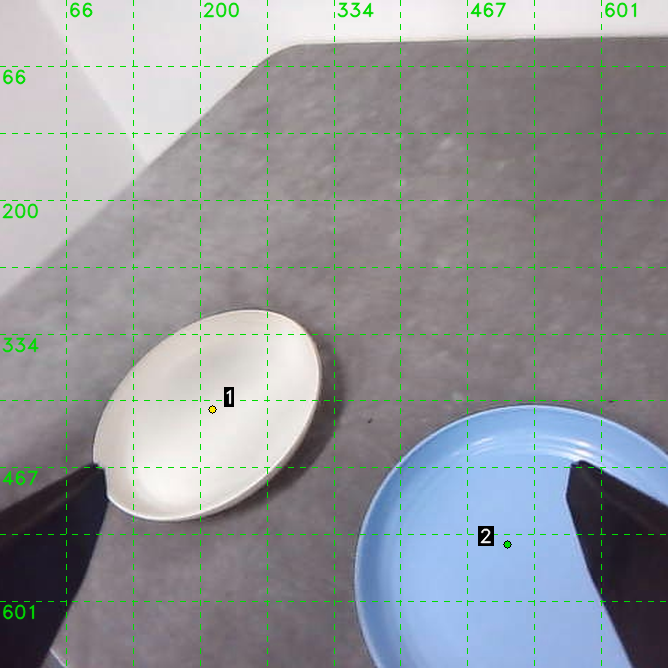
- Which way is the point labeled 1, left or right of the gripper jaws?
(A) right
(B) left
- (B) left
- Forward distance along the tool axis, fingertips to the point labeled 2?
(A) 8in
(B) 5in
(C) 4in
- (A) 8in
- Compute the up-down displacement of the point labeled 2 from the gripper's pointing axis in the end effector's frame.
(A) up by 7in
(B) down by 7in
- (B) down by 7in
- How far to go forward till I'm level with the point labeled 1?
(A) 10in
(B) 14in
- (B) 14in
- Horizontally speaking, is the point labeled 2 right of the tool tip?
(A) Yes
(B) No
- (A) Yes
